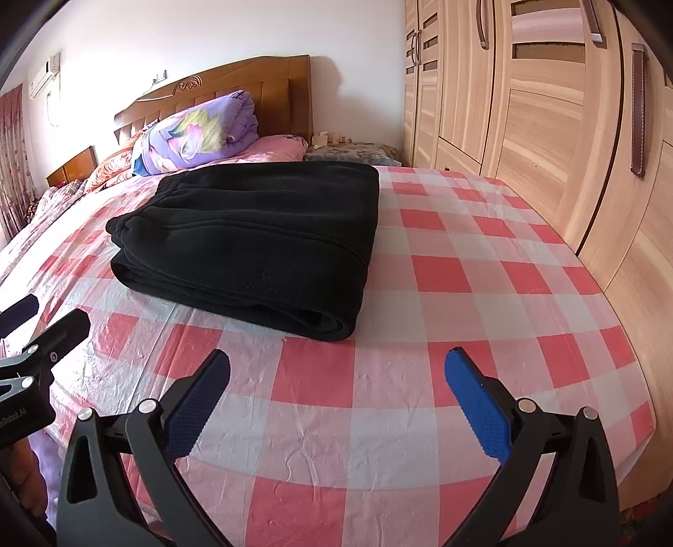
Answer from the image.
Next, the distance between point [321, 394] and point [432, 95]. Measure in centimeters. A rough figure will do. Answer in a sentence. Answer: The distance from point [321, 394] to point [432, 95] is 122 cm.
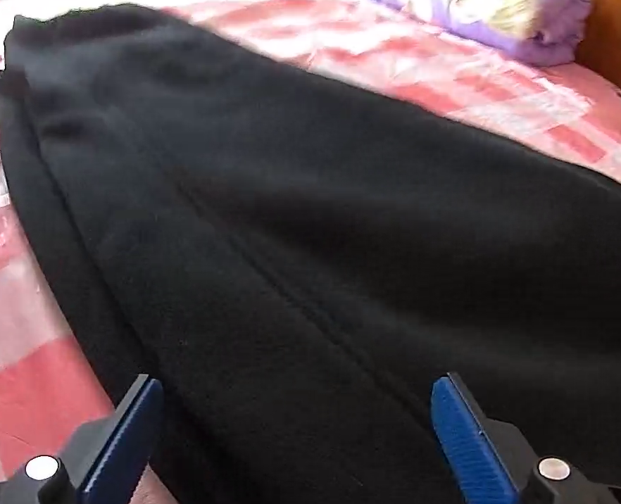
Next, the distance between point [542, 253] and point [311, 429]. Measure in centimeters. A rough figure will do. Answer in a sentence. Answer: The distance from point [542, 253] to point [311, 429] is 13 cm.
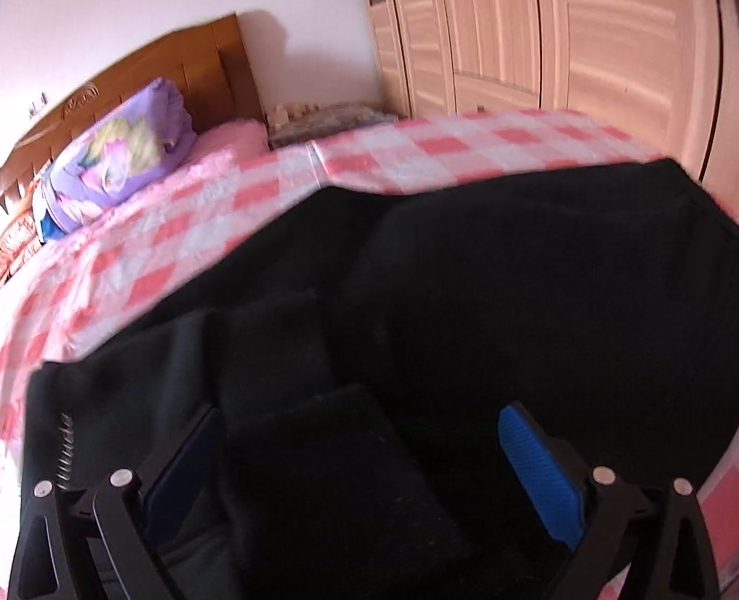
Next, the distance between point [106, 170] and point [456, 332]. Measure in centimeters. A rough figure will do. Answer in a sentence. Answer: The distance from point [106, 170] to point [456, 332] is 118 cm.
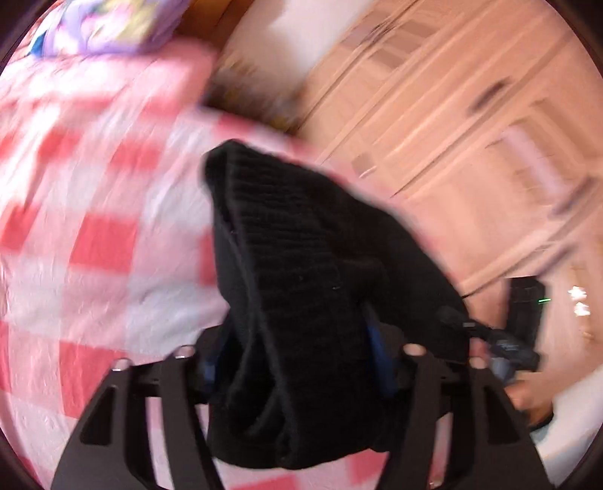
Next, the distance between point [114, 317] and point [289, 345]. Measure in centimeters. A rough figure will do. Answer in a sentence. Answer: The distance from point [114, 317] to point [289, 345] is 13 cm.
